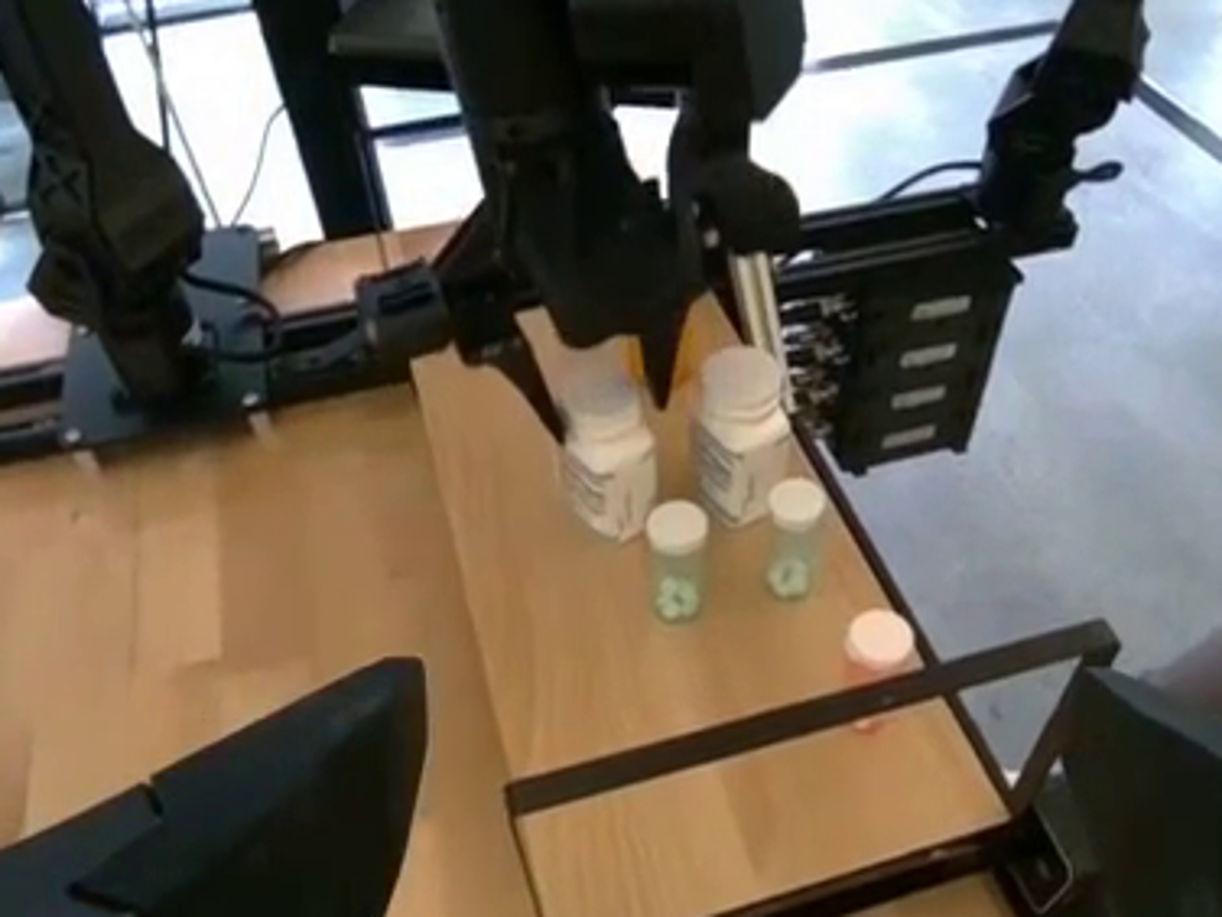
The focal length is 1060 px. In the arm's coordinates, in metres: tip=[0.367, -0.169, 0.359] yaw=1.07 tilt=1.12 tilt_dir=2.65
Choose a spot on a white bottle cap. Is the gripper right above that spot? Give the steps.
White bottle cap: at (742, 375)
Going straight down, the gripper lands: below the picture
Error right in the picture ≈ 0.029 m
Error up in the picture ≈ 0.339 m
Picture right, in the arm's axes = (cos(yaw), sin(yaw)) = (cos(1.07), sin(1.07)) = (0.480, 0.877)
Picture up, in the arm's axes = (-sin(yaw), cos(yaw)) = (-0.877, 0.480)
Move = error right × picture right + error up × picture up = 0.029 × (0.480, 0.877) + 0.339 × (-0.877, 0.480) = (-0.283, 0.188) m
Goal = tip + move = (0.367, -0.169) + (-0.283, 0.188) = (0.084, 0.019) m
Distance to move = √((-0.283)² + 0.188²) = 0.340 m
Lined up (within 0.02 m)? 0.340 ≥ 0.02, so no
